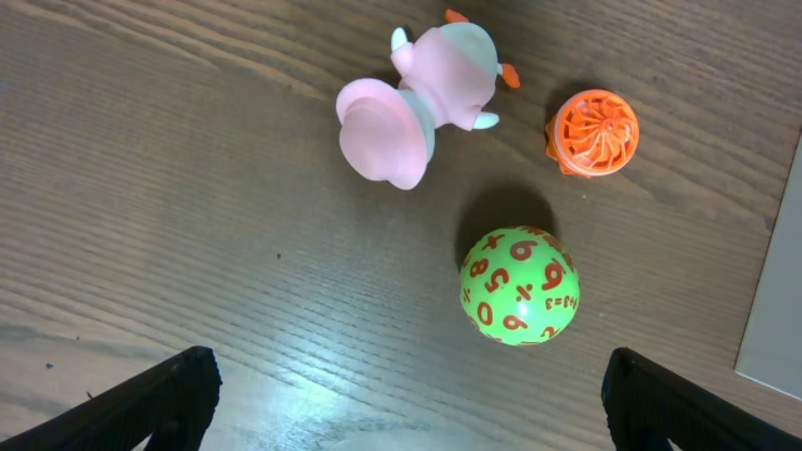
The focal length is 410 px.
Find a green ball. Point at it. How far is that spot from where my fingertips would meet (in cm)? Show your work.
Where the fingertips would meet: at (398, 369), depth ≈ 9.5 cm
Green ball: at (519, 276), depth ≈ 20.2 cm
Ahead = object depth − fingertip depth = 20.2 − 9.5 = 10.7 cm
Right of the fingertips ≈ 5.9 cm
Down from the fingertips ≈ -0.9 cm
Straight-line distance = √(ahead² + right² + down²) = √(10.7² + 5.9² + (-0.9)²) = 12.3 cm
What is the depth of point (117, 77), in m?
0.26
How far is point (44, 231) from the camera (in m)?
0.25
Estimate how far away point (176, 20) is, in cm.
25.7
